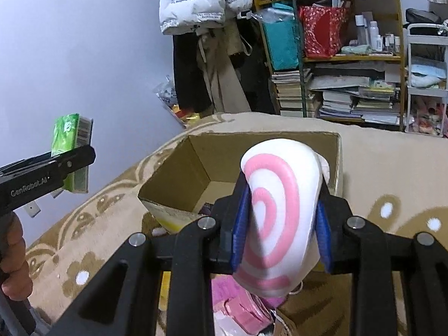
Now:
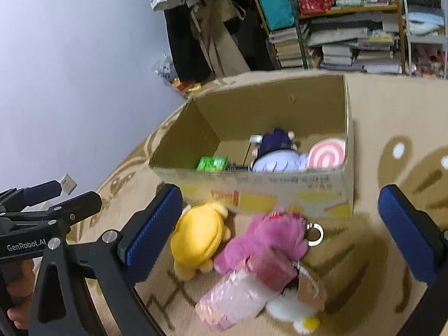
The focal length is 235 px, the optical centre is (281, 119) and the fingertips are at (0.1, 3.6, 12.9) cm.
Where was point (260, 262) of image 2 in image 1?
[238, 306]
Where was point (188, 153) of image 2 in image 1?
[178, 190]
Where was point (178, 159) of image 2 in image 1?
[168, 196]
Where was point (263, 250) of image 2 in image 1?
[242, 295]
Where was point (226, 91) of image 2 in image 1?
[221, 135]
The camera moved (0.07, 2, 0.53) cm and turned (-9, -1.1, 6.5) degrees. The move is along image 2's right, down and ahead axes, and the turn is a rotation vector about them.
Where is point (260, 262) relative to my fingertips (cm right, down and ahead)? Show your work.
Match in image 1: (238, 306)
Lens distortion: too large to triangulate
Estimated depth: about 19.0 cm
Right of the camera: about -1.9 cm
Down from the camera: about 13.5 cm
Offset = (right, down, depth) - fingertips = (-1.9, 13.5, 19.0) - (0.1, 3.6, 12.9) = (-2.0, 9.9, 6.1) cm
If I closed now, would that point be between the fingertips? no
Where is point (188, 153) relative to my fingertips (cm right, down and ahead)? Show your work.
Match in image 1: (178, 190)
Lens distortion: too large to triangulate
Estimated depth: about 34.4 cm
Right of the camera: about -14.5 cm
Down from the camera: about 5.3 cm
Offset = (right, down, depth) - fingertips = (-14.5, 5.3, 34.4) - (0.1, 3.6, 12.9) = (-14.6, 1.7, 21.5) cm
If I closed now, would that point be between the fingertips? no
